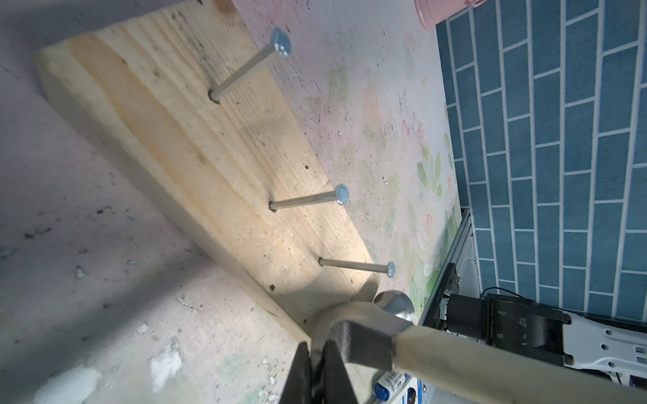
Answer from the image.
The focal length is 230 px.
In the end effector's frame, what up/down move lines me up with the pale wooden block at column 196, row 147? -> 7.0 centimeters up
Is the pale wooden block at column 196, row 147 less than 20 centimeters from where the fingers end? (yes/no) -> yes
